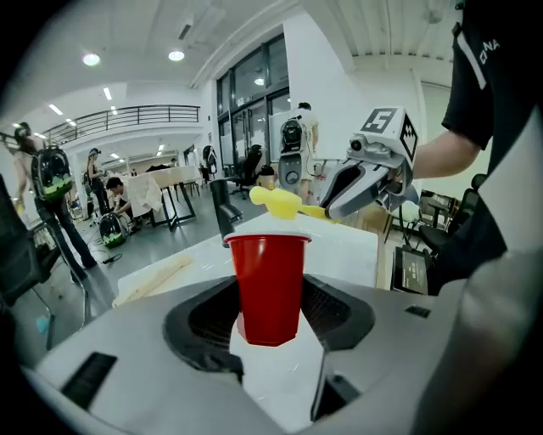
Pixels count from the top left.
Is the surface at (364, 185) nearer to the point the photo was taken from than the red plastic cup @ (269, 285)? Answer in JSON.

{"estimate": false}

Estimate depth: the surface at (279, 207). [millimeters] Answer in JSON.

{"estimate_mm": 133}

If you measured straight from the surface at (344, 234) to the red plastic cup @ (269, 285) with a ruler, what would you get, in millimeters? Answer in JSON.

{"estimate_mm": 380}

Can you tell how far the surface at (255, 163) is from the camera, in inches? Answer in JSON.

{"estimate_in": 98.7}

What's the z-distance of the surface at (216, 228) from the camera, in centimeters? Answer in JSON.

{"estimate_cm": 161.9}

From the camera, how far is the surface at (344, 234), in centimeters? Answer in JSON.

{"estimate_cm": 37.0}

